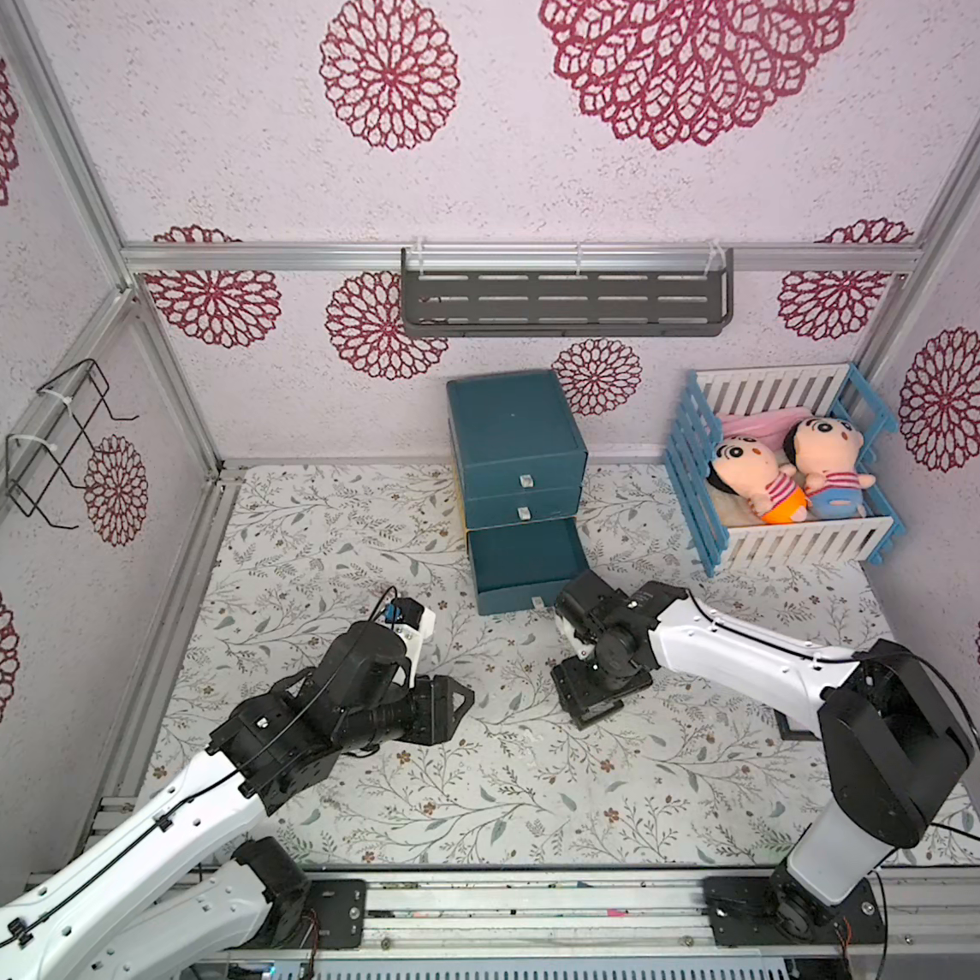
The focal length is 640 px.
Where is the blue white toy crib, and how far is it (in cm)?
(769, 466), 104.5 cm
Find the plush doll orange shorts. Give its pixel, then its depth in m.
(775, 490), 1.043 m
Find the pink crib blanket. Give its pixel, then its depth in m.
(773, 425), 1.148 m
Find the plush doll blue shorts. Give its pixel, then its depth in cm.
(823, 450), 104.2 cm
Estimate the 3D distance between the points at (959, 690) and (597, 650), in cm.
57.5
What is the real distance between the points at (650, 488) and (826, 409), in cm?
34.6
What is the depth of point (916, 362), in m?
1.007
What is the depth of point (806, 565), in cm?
108.5
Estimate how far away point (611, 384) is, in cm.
117.4
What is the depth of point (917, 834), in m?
0.460
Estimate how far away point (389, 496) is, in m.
1.192
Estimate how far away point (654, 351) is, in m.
1.110
